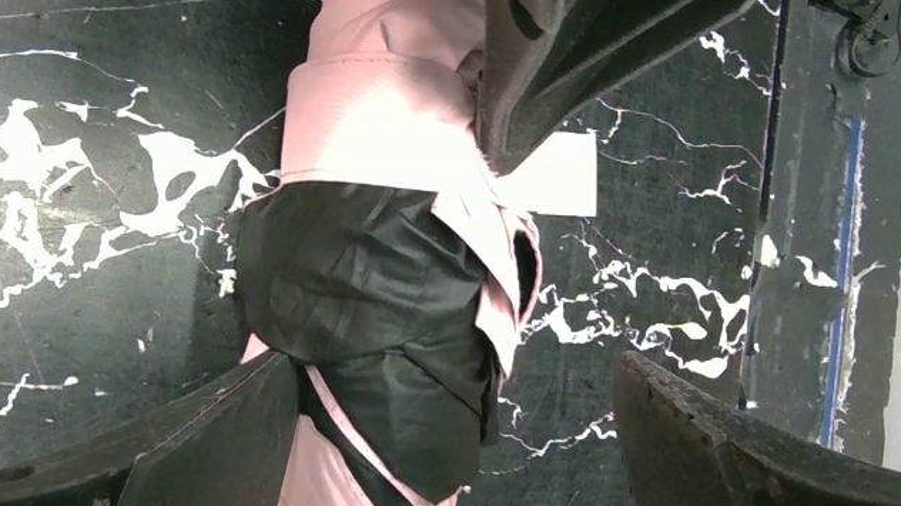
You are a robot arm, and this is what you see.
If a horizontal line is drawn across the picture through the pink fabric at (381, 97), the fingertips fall below it.
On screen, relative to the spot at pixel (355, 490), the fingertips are higher.
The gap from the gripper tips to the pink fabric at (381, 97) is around 64mm.
